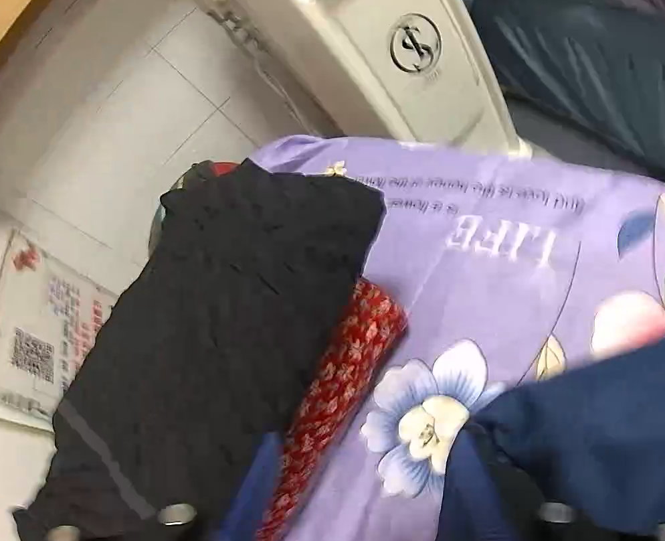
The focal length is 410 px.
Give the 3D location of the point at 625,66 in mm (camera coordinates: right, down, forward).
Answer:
(686, -532, 714)

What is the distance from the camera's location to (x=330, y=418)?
323mm

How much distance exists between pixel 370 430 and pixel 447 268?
0.566 ft

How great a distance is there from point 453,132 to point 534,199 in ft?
2.13

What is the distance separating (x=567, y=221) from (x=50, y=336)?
3.910ft

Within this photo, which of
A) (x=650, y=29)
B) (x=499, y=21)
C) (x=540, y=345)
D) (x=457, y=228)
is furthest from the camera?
(x=499, y=21)

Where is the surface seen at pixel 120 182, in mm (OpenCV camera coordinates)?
(-722, -316, 1238)

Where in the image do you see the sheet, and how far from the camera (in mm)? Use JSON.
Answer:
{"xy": [504, 252], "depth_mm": 366}

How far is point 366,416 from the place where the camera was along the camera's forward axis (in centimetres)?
35.8

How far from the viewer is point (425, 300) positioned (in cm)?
38.7

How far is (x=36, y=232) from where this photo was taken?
3.730 feet

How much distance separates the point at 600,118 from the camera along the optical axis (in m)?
0.97

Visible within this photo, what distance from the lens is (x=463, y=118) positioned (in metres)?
0.95

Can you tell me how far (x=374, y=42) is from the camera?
30.03 inches

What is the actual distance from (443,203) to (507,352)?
0.18 meters

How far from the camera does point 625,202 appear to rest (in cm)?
31.6

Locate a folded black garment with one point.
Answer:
(223, 333)

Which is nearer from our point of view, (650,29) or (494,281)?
(494,281)

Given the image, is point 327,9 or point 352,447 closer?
point 352,447
